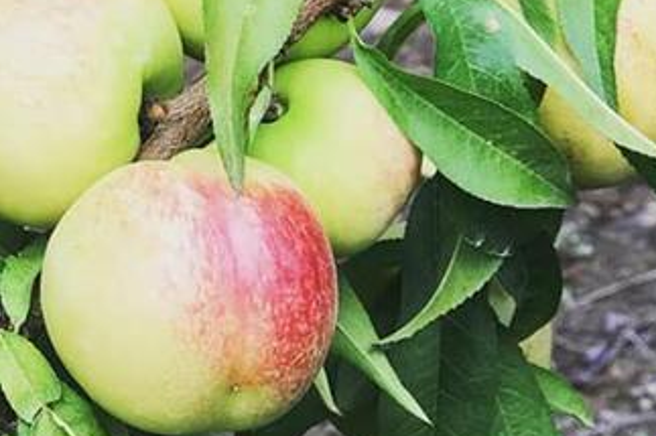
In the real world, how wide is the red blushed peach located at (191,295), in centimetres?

7.0 cm

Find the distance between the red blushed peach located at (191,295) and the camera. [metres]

0.782 m

